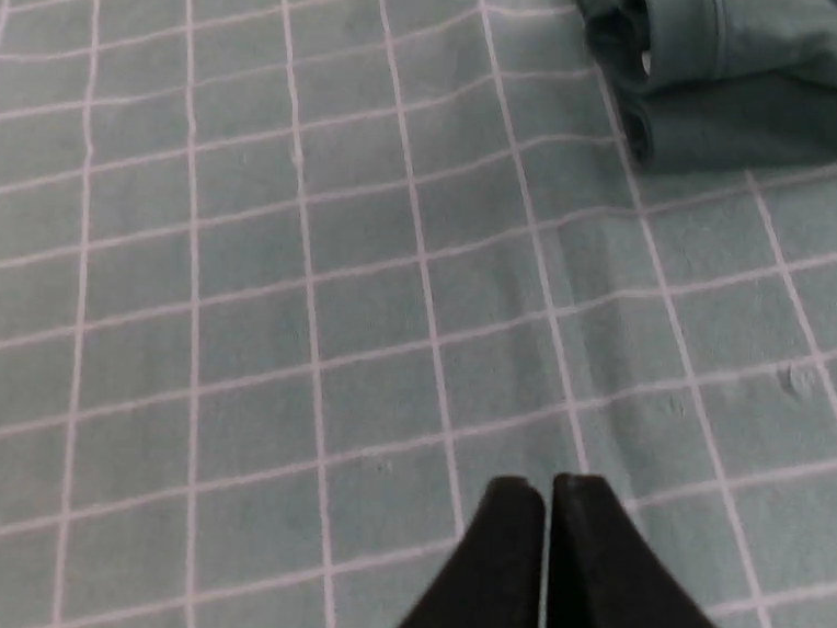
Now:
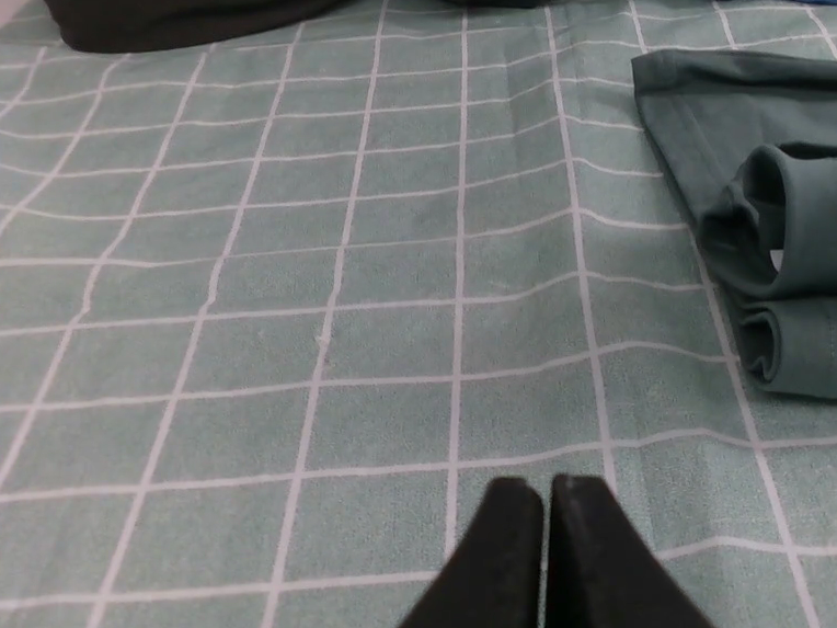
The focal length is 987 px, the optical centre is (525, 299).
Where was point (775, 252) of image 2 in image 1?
[645, 55]
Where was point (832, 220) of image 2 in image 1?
[683, 38]
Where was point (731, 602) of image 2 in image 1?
[626, 334]
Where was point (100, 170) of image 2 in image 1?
[46, 0]
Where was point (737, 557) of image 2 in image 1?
[630, 304]
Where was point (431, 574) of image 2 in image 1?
[421, 341]
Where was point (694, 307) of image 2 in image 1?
[587, 92]
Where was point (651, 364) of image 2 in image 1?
[558, 152]
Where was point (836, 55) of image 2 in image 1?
out of view
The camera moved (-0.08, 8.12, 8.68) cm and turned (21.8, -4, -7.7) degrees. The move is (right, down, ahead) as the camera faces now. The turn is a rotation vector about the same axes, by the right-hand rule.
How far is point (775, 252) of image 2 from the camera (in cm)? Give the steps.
Match in image 1: (645, 55)
Lens distortion: small
Without the rotation = (645, 55) rotated by (-21.8, 4, 7.7) degrees = (720, 458)
Parallax in y = 458 - 252 = 206 px
Pixels from centre = 458 - 299 = 159 px
Depth = (focal length · move down - pixels from centre · move ahead) / parallax = (987 · 8.12 - 159 · 8.68) / 206 = (8014.44 - 1380.12) / 206 = 6634.32 / 206 = 32.2 cm
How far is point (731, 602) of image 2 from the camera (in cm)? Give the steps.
Match in image 1: (626, 334)
Lens distortion: small
Without the rotation = (626, 334) rotated by (-21.8, 4, 7.7) degrees = (677, 757)
Parallax in y = 757 - 602 = 155 px
Pixels from centre = 757 - 299 = 458 px
Depth = (focal length · move down - pixels from centre · move ahead) / parallax = (987 · 8.12 - 458 · 8.68) / 155 = (8014.44 - 3975.44) / 155 = 4039 / 155 = 26.1 cm
